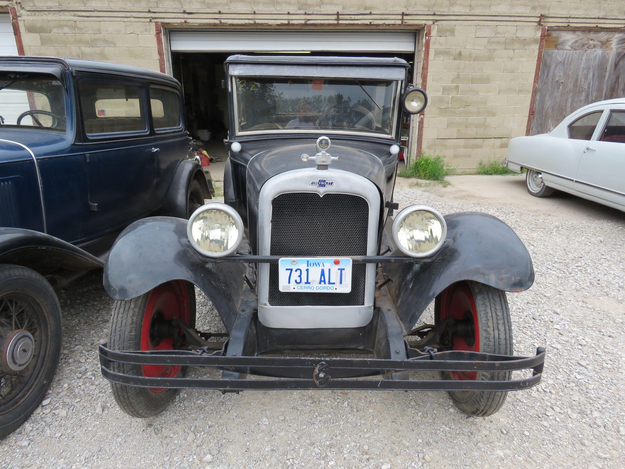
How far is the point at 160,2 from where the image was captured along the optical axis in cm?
723

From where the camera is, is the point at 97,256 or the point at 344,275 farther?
the point at 97,256

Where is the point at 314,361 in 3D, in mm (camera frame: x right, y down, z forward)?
(7, 559, 1756)

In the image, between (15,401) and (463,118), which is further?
(463,118)

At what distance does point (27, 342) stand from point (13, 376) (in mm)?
266

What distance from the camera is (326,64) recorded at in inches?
110

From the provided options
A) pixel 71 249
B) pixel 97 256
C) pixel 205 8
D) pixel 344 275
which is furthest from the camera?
pixel 205 8

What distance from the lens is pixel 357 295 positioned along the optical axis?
2156 millimetres

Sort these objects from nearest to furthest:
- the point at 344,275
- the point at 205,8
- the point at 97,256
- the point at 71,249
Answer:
1. the point at 344,275
2. the point at 71,249
3. the point at 97,256
4. the point at 205,8

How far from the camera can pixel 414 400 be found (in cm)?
236

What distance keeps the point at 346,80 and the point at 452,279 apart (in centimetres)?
164

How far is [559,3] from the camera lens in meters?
7.86

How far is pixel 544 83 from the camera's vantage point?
331 inches

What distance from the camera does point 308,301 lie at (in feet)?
7.04

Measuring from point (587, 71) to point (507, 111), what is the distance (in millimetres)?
1900

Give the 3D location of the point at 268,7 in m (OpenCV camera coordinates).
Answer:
(-0.81, -4.20, 7.36)

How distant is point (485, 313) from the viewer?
2031 millimetres

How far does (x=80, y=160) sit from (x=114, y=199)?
0.47 m

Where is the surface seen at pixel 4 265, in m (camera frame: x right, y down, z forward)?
(-1.59, 0.16, 2.05)

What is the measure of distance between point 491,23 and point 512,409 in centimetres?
795

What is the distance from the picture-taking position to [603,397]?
238 centimetres

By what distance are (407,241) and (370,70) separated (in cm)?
142
